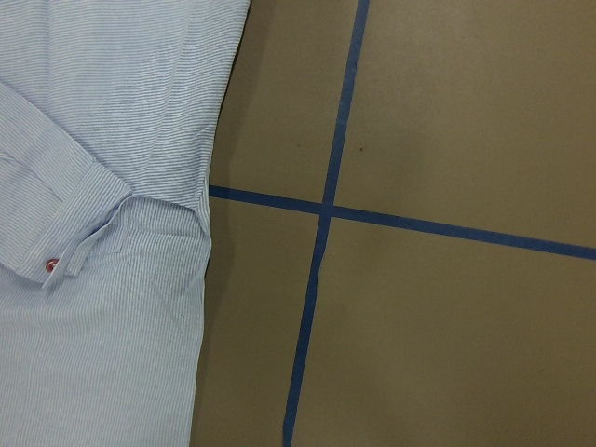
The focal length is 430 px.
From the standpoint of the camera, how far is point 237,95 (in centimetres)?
37.8

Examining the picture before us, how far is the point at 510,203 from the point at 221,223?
0.812 feet

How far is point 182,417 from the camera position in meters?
0.370

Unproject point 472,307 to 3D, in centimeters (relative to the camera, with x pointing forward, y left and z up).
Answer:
(36.3, -14.6, -7.2)

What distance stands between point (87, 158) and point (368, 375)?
0.307 metres

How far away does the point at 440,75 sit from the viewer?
1.215ft

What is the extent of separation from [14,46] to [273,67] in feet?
0.779

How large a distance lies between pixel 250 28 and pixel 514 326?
13.46 inches

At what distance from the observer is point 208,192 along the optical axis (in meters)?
0.366

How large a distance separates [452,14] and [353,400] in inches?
13.49

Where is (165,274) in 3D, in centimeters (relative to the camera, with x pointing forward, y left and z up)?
(37.0, 11.5, -4.5)

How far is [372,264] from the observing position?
369 millimetres

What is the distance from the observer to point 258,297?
1.222 ft

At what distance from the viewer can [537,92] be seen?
365 mm

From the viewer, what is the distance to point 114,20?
0.384 m

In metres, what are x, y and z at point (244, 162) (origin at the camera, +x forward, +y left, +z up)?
(0.376, 0.048, 0.052)

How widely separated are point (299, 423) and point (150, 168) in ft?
0.833

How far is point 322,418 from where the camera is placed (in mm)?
367
